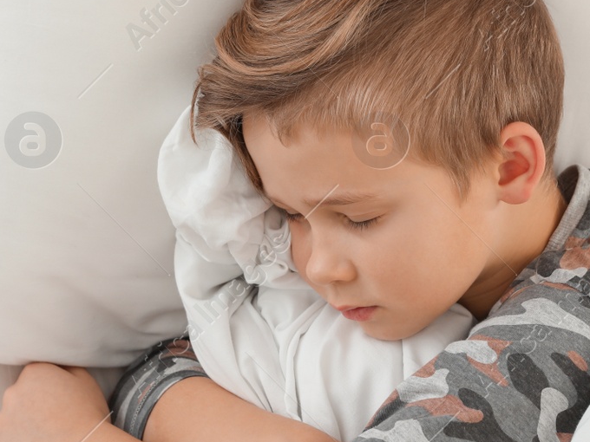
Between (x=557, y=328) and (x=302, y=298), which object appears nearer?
(x=557, y=328)

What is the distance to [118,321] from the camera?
1018mm

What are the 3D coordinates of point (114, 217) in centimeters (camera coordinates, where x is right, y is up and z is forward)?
(-17, 0, 94)

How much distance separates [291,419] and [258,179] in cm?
22

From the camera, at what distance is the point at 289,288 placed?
96 cm

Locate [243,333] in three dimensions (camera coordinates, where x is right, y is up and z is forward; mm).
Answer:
(-50, -108, 957)

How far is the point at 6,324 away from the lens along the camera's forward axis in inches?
37.0

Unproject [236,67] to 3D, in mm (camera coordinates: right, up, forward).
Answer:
(-49, 125, 837)

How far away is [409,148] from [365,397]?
0.74 feet

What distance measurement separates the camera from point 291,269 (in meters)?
0.94

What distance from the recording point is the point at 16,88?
89 centimetres

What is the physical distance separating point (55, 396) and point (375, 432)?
35 cm

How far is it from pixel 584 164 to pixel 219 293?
369 millimetres

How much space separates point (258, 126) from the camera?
843mm

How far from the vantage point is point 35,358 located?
0.98 m

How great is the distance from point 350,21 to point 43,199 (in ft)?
1.06

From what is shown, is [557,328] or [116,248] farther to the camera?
[116,248]

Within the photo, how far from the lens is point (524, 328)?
0.81 m

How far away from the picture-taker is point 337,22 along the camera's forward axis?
2.64 ft

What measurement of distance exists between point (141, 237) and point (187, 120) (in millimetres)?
137
